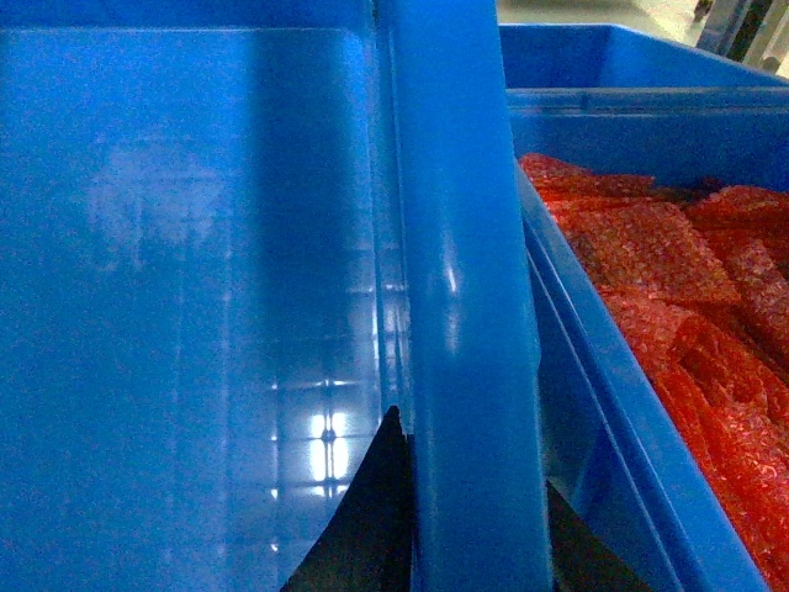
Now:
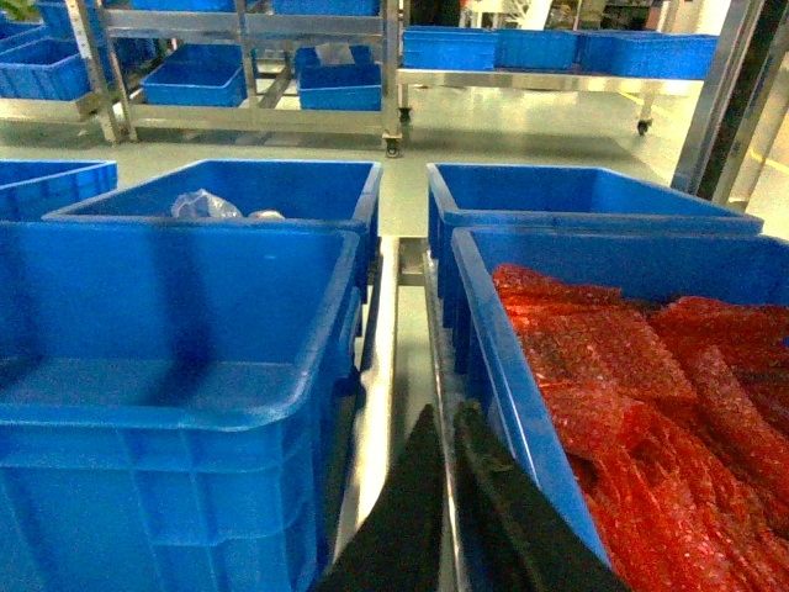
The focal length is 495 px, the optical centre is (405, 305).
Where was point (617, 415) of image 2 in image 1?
[668, 328]
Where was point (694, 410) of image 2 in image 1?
[735, 311]
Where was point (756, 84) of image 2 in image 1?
out of view
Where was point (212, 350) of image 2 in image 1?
hidden
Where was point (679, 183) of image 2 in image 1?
[708, 41]
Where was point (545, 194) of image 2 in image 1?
[553, 58]
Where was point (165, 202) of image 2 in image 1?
hidden
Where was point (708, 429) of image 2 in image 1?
[748, 331]
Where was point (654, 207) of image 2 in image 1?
[679, 74]
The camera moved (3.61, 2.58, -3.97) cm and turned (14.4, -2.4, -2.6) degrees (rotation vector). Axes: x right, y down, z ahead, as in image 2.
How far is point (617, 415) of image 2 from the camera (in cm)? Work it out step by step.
Match in image 1: (668, 328)
Lens distortion: small
Without the rotation = (668, 328) rotated by (-14.4, 2.4, 2.6) degrees = (705, 473)
Parallax in x = 705 - 617 = 88 px
Pixels from centre = 705 - 405 = 300 px
Depth = (focal length × move right - pixels from centre × move ahead) / parallax = (495 × 3.61 - 300 × (-3.97)) / 88 = (1786.95 - (-1191)) / 88 = 2977.95 / 88 = 33.8 cm
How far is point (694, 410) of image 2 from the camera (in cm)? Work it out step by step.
Match in image 1: (735, 311)
Lens distortion: small
Without the rotation = (735, 311) rotated by (-14.4, 2.4, 2.6) degrees = (777, 458)
Parallax in x = 777 - 694 = 83 px
Pixels from centre = 777 - 405 = 372 px
Depth = (focal length × move right - pixels from centre × move ahead) / parallax = (495 × 3.61 - 372 × (-3.97)) / 83 = (1786.95 - (-1476.84)) / 83 = 3263.79 / 83 = 39.3 cm
